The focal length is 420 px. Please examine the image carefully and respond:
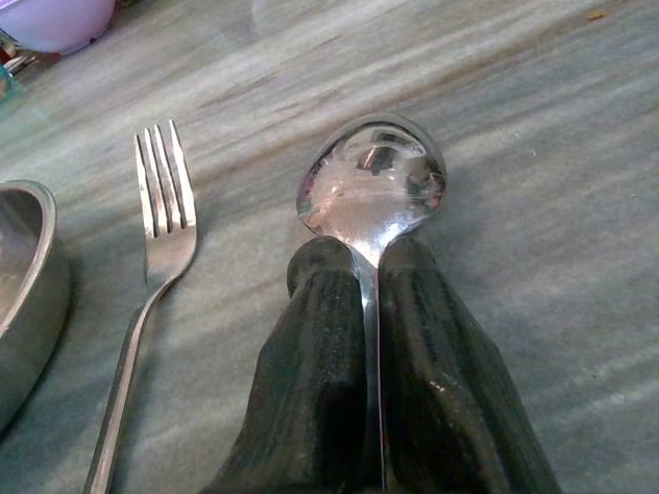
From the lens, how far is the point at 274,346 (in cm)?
6.7

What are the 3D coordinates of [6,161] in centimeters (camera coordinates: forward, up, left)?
(30.6, 6.3, 23.6)

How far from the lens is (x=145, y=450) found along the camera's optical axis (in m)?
0.110

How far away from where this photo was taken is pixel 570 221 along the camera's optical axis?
0.106m

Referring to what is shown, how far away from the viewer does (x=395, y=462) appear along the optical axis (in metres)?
0.069

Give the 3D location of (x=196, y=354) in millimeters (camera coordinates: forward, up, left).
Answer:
(124, -32, 39)

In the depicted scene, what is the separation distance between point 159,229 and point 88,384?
0.196 feet

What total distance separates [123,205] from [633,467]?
199 millimetres

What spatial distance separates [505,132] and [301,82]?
0.365ft

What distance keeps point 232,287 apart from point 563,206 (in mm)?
99

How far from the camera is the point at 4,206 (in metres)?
0.177

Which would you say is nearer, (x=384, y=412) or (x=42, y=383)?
(x=384, y=412)

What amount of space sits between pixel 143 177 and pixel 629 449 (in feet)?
0.559

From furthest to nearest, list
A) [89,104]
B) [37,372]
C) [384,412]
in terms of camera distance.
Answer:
1. [89,104]
2. [37,372]
3. [384,412]

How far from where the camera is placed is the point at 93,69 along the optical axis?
0.378m

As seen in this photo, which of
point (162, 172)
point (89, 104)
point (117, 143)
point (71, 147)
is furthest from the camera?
point (89, 104)

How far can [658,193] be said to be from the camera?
0.102m

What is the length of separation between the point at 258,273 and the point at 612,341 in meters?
0.095

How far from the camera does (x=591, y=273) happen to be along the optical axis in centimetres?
9.6

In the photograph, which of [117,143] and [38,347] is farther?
[117,143]

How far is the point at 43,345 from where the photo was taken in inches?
5.28

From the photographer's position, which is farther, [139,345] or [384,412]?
[139,345]

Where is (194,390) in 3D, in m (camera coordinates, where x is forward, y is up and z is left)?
(0.116, -0.040, 0.037)
